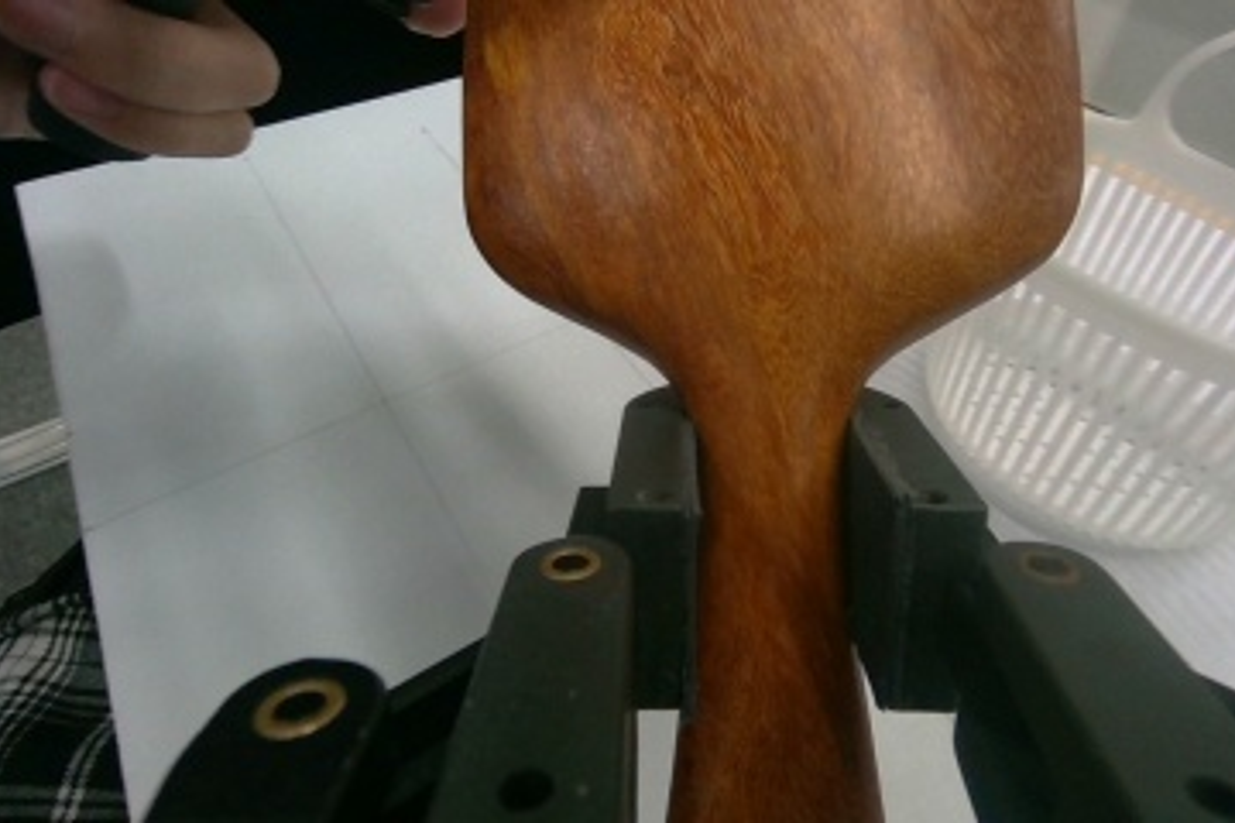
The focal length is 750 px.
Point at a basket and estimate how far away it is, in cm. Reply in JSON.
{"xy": [1164, 375], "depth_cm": 19.8}
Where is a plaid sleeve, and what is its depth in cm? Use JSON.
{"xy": [42, 776], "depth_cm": 25.1}
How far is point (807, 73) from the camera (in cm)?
7.7
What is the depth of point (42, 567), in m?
1.011
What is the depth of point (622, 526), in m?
0.071
